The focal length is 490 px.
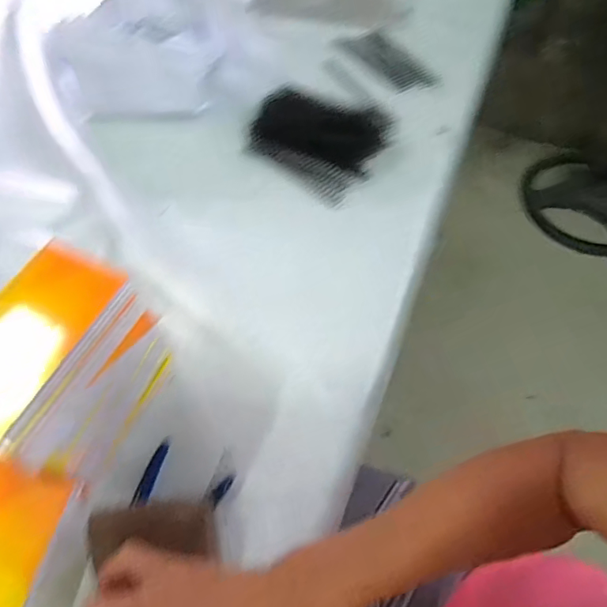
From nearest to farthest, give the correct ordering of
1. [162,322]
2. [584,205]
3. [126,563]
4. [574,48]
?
1. [126,563]
2. [162,322]
3. [574,48]
4. [584,205]

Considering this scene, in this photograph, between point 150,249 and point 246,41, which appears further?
point 246,41

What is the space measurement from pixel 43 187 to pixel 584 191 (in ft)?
5.652

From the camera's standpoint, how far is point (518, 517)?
330 mm

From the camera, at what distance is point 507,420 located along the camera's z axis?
1.805 metres

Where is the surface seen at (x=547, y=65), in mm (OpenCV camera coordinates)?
(840, -820, 1630)

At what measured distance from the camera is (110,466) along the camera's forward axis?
0.421 metres

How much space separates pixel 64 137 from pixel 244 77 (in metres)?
0.263

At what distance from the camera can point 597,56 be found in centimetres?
149.0

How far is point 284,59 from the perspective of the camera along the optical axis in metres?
0.675

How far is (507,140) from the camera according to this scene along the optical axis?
173.0cm

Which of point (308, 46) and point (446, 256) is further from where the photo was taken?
point (446, 256)

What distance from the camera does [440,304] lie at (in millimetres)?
1721

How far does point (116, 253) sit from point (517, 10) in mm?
1550

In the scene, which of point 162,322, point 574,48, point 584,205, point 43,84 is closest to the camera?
point 162,322

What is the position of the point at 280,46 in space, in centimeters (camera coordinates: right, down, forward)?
(-3.4, -37.6, 68.1)

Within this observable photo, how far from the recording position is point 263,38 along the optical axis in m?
0.680

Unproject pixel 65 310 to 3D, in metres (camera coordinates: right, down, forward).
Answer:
(-0.174, 0.004, 0.356)

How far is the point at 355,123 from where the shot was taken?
61.2 cm

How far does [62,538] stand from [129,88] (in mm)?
501

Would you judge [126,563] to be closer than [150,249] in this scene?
Yes

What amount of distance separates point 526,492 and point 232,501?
0.220 metres

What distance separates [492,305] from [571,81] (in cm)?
80.5
